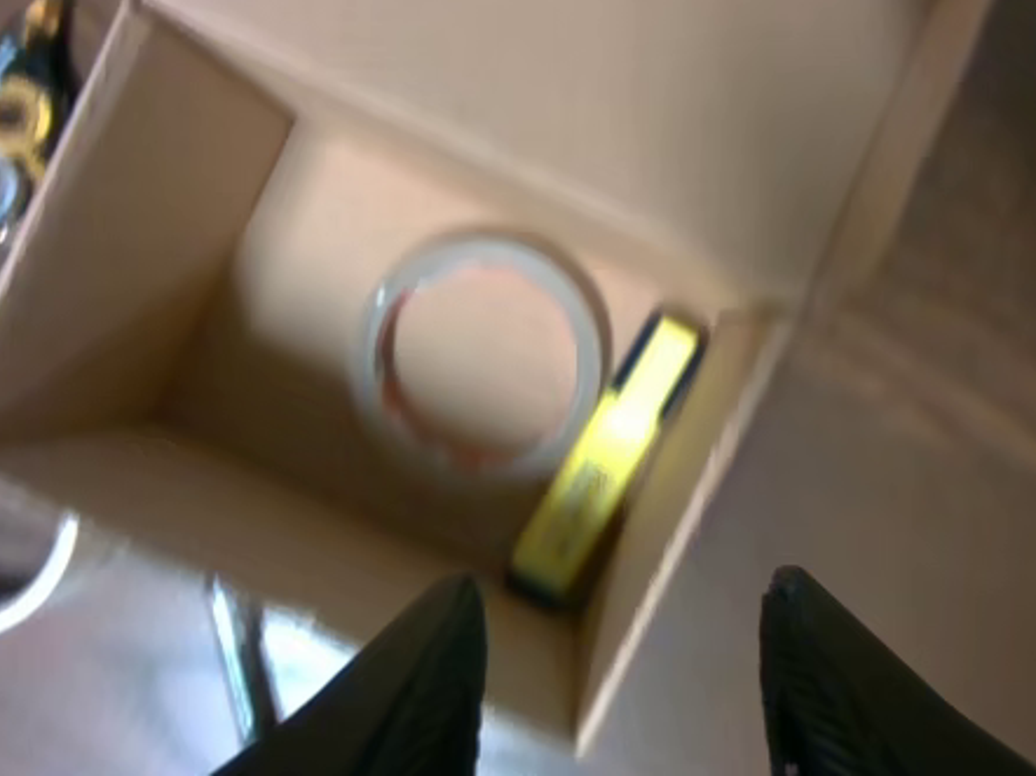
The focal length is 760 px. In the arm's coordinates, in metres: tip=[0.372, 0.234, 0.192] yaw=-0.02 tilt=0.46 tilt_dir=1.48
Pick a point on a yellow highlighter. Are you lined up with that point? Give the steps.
Yellow highlighter: at (549, 556)
Where the gripper would land: (603, 459)
Error right in the picture ≈ -0.020 m
Error up in the picture ≈ -0.038 m
Picture right, in the arm's axes = (cos(yaw), sin(yaw)) = (cos(-0.02), sin(-0.02)) = (1.000, -0.020)
Picture up, in the arm's axes = (-sin(yaw), cos(yaw)) = (0.020, 1.000)
Move = error right × picture right + error up × picture up = -0.020 × (1.000, -0.020) + (-0.038) × (0.020, 1.000) = (-0.021, -0.038) m
Goal = tip + move = (0.372, 0.234) + (-0.021, -0.038) = (0.351, 0.196) m
Distance to move = √((-0.021)² + (-0.038)²) = 0.043 m
Lined up (within 0.02 m)? 0.043 ≥ 0.02, so no
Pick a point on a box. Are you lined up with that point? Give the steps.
Box: at (655, 97)
Where the gripper would land: (603, 459)
Error right in the picture ≈ 0.012 m
Error up in the picture ≈ 0.105 m
Picture right, in the arm's axes = (cos(yaw), sin(yaw)) = (cos(-0.02), sin(-0.02)) = (1.000, -0.020)
Picture up, in the arm's axes = (-sin(yaw), cos(yaw)) = (0.020, 1.000)
Move = error right × picture right + error up × picture up = 0.012 × (1.000, -0.020) + 0.105 × (0.020, 1.000) = (0.014, 0.105) m
Goal = tip + move = (0.372, 0.234) + (0.014, 0.105) = (0.386, 0.339) m
Distance to move = √(0.014² + 0.105²) = 0.106 m
Lined up (within 0.02 m)? 0.106 ≥ 0.02, so no
